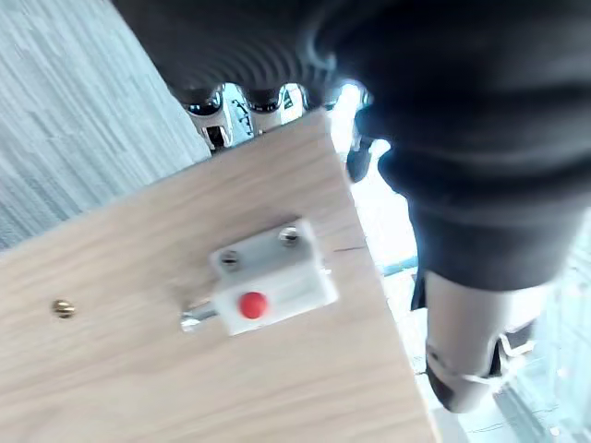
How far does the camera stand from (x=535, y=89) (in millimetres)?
39

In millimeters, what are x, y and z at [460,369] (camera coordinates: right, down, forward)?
(37, 33, 66)

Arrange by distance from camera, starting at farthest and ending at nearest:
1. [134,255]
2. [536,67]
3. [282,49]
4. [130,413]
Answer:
1. [130,413]
2. [134,255]
3. [282,49]
4. [536,67]

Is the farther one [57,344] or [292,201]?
[57,344]

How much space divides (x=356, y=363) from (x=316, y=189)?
6.4cm

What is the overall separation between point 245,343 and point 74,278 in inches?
2.34

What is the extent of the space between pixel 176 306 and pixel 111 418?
0.065 meters

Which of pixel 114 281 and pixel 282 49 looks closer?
pixel 282 49

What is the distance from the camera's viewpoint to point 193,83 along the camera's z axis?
0.283 ft

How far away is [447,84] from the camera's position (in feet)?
0.144

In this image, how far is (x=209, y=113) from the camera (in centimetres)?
13.1

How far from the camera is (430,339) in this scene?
0.072 metres

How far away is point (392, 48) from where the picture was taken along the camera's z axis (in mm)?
47

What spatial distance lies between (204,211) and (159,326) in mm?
46

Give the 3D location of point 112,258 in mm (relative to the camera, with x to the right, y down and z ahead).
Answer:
(-60, 9, 88)

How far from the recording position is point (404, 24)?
0.044 m

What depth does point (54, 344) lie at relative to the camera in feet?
0.331

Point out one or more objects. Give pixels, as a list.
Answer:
- red button (253, 305)
